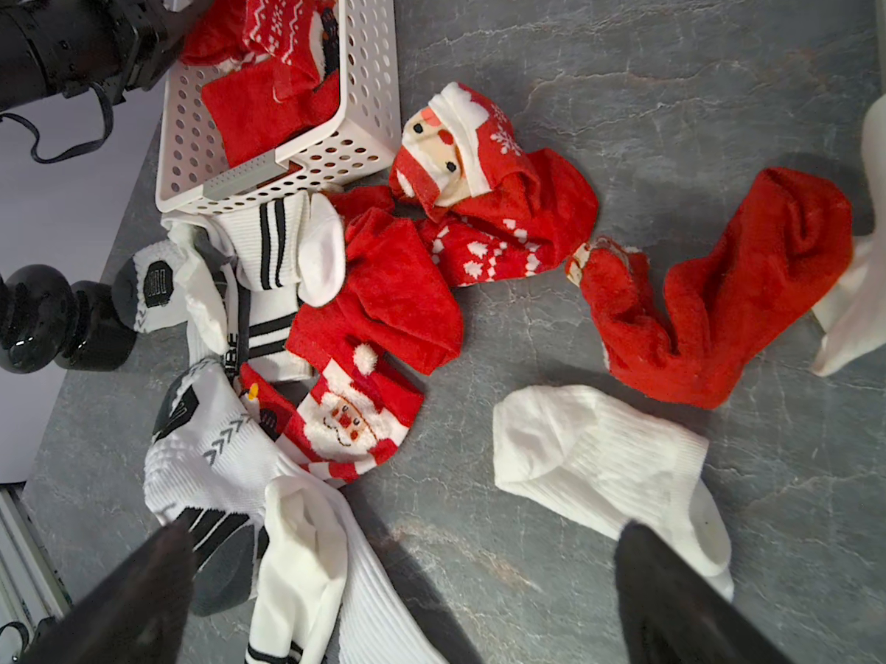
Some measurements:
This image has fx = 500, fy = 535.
Sideways, where's the white sock at pixel (599,458) compared to the fingertips? Measure in metres. Tell me briefly.
0.101 m right or so.
Going 0.09 m along the direction the fingers point: short of the lone red sock at pixel (744,289) still?
Yes
Is the lone red sock at pixel (744,289) leftward or rightward of the gripper? Tell me briefly.
Should be right.
With 0.08 m more along my pointing direction, would I still be short of the white sock at pixel (599,458)?
Yes
